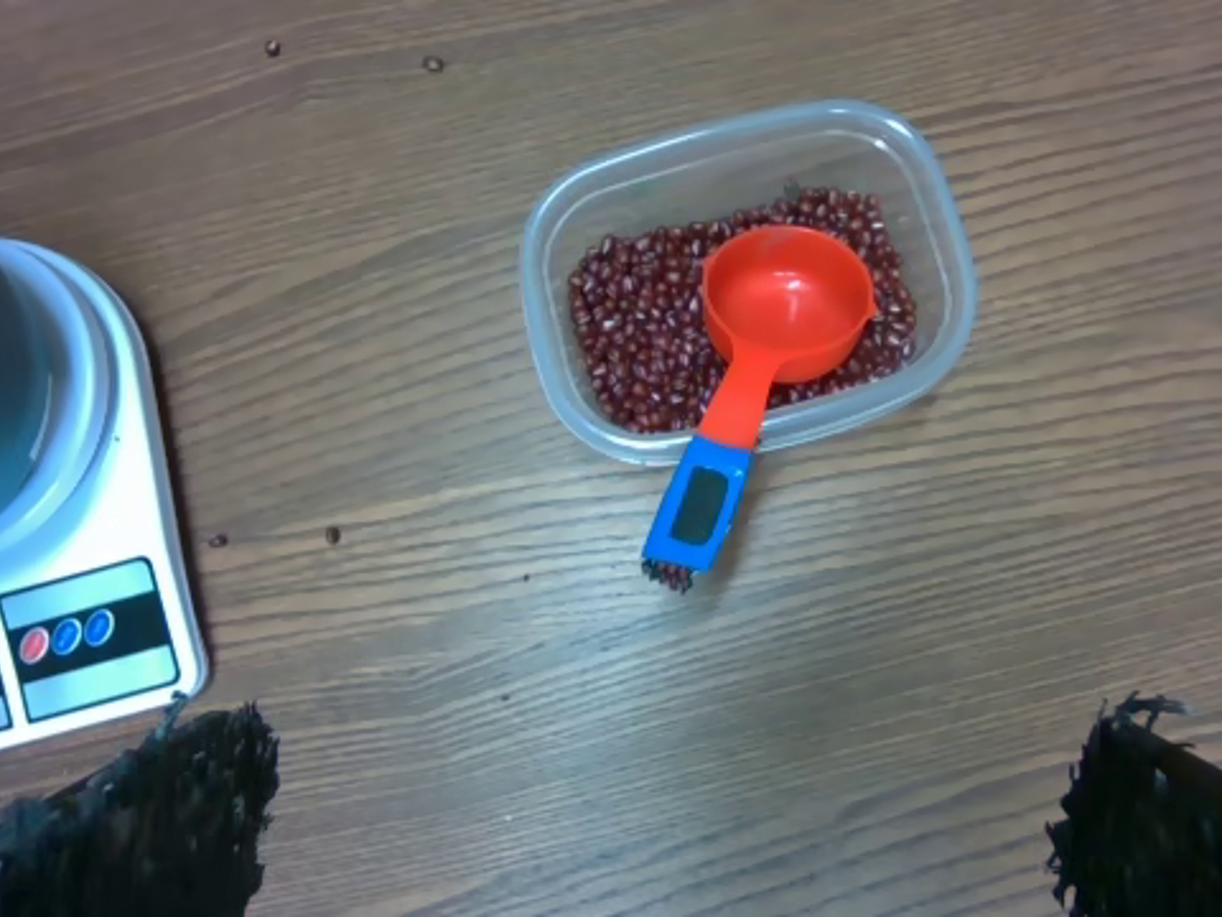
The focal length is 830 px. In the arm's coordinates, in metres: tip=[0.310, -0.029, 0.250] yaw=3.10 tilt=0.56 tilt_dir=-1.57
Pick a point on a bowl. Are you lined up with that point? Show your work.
Bowl: at (719, 166)
Where the gripper would land: (698, 618)
Offset right in the picture ≈ 0.008 m
Offset up in the picture ≈ 0.173 m
Picture right, in the arm's axes = (cos(yaw), sin(yaw)) = (cos(3.10), sin(3.10)) = (-0.999, 0.042)
Picture up, in the arm's axes = (-sin(yaw), cos(yaw)) = (-0.042, -0.999)
Move = offset right * picture right + offset up * picture up = 0.008 * (-0.999, 0.042) + 0.173 * (-0.042, -0.999) = (-0.015, -0.172) m
Goal = tip + move = (0.310, -0.029) + (-0.015, -0.172) = (0.295, -0.201) m
Distance to move = sqrt((-0.015)^2 + (-0.172)^2) = 0.173 m
Lined up (within 0.02 m)? 0.173 >= 0.02, so no
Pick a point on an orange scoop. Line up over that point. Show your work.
Orange scoop: at (785, 278)
Where the gripper would land: (698, 618)
Offset right in the picture ≈ 0.035 m
Offset up in the picture ≈ 0.138 m
Picture right, in the arm's axes = (cos(yaw), sin(yaw)) = (cos(3.10), sin(3.10)) = (-0.999, 0.042)
Picture up, in the arm's axes = (-sin(yaw), cos(yaw)) = (-0.042, -0.999)
Move = offset right * picture right + offset up * picture up = 0.035 * (-0.999, 0.042) + 0.138 * (-0.042, -0.999) = (-0.041, -0.136) m
Goal = tip + move = (0.310, -0.029) + (-0.041, -0.136) = (0.269, -0.165) m
Distance to move = sqrt((-0.041)^2 + (-0.136)^2) = 0.142 m
Lined up before the move (within 0.02 m)? 0.142 >= 0.02, so no
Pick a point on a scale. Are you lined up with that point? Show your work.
Scale: at (39, 645)
Where the gripper would land: (698, 618)
Offset right in the picture ≈ -0.277 m
Offset up in the picture ≈ -0.014 m
Picture right, in the arm's axes = (cos(yaw), sin(yaw)) = (cos(3.10), sin(3.10)) = (-0.999, 0.042)
Picture up, in the arm's axes = (-sin(yaw), cos(yaw)) = (-0.042, -0.999)
Move = offset right * picture right + offset up * picture up = -0.277 * (-0.999, 0.042) + (-0.014) * (-0.042, -0.999) = (0.277, 0.002) m
Goal = tip + move = (0.310, -0.029) + (0.277, 0.002) = (0.587, -0.027) m
Distance to move = sqrt(0.277^2 + 0.002^2) = 0.277 m
Lined up (within 0.02 m)? 0.277 >= 0.02, so no
